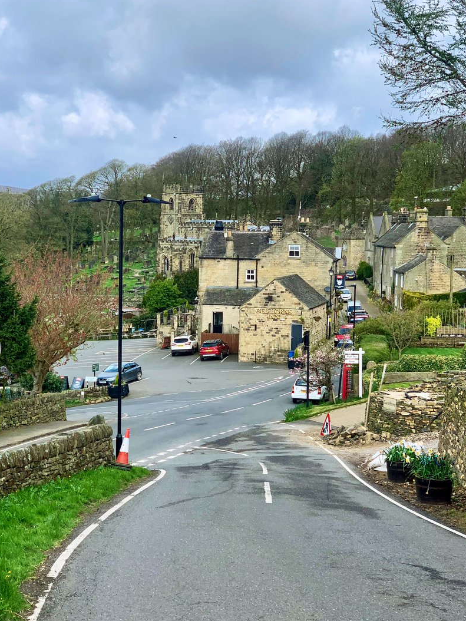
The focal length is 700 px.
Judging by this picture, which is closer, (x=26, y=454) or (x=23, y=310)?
(x=26, y=454)

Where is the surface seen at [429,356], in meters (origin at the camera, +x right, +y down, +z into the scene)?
(9.53, 2.24, 33.97)

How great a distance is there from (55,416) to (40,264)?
23780 millimetres

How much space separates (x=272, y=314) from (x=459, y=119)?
125 feet

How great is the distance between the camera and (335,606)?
759 cm

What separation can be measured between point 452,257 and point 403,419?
30.5 m

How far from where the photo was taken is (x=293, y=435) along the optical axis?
2764 cm

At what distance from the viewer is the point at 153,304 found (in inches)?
2940

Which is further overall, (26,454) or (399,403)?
(399,403)

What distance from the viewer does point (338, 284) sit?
76.0 meters

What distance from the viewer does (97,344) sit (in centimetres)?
6682

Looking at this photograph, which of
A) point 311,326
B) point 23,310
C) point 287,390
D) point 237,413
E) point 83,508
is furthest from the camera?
point 311,326

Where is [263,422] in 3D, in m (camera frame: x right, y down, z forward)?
(1.41, 5.14, 32.14)

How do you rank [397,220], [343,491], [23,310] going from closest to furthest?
[343,491], [23,310], [397,220]

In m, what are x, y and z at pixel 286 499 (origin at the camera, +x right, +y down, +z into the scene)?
(1.07, 3.77, 13.87)

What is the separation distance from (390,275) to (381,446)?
137 feet

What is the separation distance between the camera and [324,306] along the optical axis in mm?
54682

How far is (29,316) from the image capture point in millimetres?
23643

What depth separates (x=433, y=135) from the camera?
14.9m

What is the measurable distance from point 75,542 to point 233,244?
5178cm

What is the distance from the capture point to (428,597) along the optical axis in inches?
314

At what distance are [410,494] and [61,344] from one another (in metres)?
23.8
